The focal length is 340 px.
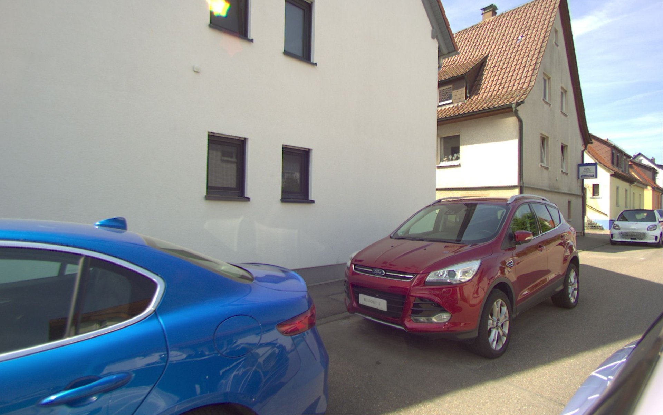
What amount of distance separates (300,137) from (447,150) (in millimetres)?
14180

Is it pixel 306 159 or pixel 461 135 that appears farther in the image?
pixel 461 135

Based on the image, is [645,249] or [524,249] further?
[645,249]

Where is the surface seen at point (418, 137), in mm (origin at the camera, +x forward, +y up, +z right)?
(8773, 1636, 2339)

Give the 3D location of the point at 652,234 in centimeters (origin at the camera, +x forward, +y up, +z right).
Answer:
(1406, -124, 1334)

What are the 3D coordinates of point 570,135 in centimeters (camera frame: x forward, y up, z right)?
(1694, 325, 1204)

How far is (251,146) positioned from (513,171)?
1100cm

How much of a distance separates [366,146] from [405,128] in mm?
1529

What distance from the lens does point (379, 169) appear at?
783 centimetres

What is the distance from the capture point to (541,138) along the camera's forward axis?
1430cm

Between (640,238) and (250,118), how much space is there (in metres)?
17.0

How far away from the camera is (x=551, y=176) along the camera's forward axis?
15.1 metres

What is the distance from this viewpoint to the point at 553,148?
15.2 metres

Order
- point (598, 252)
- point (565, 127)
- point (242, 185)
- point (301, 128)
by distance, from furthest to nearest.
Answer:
point (565, 127)
point (598, 252)
point (301, 128)
point (242, 185)

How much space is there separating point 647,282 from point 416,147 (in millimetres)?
5436

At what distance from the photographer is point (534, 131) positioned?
13.7 meters

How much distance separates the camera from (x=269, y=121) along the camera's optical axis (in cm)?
595

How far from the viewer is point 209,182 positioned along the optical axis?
5.39 metres

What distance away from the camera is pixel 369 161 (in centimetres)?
760

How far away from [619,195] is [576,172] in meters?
10.9

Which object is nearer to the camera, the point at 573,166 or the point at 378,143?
the point at 378,143

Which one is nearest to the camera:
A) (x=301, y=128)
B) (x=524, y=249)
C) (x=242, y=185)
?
(x=524, y=249)

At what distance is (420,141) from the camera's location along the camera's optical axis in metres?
8.84
